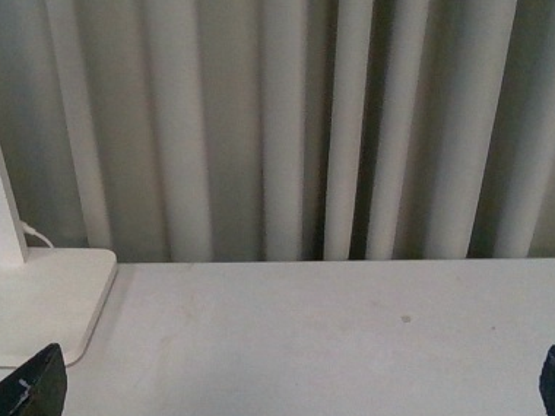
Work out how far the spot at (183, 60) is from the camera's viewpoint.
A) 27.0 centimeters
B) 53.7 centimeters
B)

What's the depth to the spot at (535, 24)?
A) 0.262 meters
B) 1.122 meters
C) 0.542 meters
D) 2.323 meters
C)

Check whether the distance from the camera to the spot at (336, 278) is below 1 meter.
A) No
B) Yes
B)

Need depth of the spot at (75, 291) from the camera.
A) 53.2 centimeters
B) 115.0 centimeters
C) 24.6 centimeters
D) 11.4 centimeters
A)

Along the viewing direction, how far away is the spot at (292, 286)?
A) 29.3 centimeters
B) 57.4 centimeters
B)

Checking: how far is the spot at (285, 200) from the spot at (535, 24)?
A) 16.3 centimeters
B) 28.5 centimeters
B)

